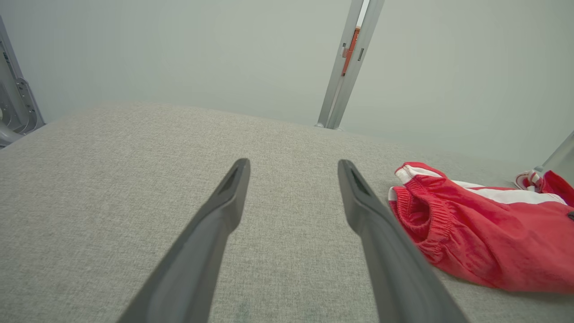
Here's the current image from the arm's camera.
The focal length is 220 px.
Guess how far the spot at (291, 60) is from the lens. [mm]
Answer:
It's roughly 663 millimeters from the lens.
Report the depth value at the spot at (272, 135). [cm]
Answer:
37.7 centimeters, roughly.
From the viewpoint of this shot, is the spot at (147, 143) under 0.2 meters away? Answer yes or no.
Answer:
No.
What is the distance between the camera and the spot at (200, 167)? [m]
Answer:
Around 0.272 meters.
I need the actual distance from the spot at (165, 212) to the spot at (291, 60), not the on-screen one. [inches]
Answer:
The distance is about 22.9 inches.
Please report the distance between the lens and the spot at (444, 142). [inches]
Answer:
Approximately 32.1 inches.
